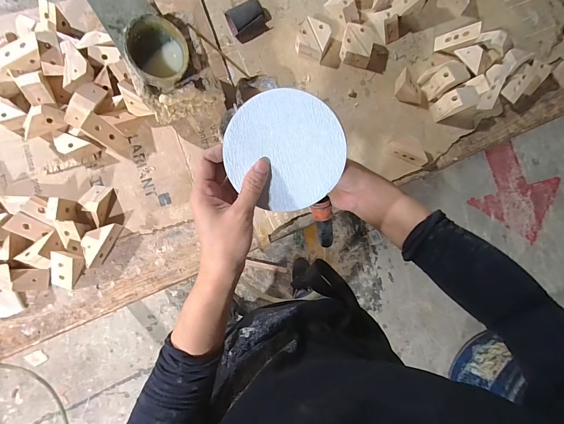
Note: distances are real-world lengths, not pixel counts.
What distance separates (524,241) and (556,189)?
1.104 ft

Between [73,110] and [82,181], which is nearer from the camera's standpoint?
[73,110]

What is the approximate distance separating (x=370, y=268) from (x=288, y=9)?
1.066 metres

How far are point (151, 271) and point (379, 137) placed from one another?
51.3 centimetres

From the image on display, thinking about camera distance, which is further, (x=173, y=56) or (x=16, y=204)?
(x=16, y=204)

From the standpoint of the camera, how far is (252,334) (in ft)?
1.345

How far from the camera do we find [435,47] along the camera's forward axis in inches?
25.61

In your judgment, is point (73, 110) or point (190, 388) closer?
point (190, 388)

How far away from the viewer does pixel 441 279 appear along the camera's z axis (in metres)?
0.354

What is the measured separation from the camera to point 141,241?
564 mm

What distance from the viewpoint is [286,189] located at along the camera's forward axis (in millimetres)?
323

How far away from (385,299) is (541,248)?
2.672 feet

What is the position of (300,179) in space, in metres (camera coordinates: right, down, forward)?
(0.020, -0.035, 0.319)

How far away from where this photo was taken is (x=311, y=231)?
137.4 cm

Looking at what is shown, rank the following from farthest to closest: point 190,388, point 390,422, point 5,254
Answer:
point 5,254, point 190,388, point 390,422

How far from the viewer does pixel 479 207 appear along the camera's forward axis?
145.0 cm

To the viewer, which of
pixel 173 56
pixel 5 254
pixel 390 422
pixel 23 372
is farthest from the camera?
pixel 23 372

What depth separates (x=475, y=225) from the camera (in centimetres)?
145.8

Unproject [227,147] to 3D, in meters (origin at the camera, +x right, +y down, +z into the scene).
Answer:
(-0.055, -0.065, 0.304)

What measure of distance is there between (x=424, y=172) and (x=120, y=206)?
601mm

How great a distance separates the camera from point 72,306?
1.767ft

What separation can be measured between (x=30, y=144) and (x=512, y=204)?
5.975 ft

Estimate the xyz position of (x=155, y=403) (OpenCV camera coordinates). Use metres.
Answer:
(-0.120, 0.182, 0.287)
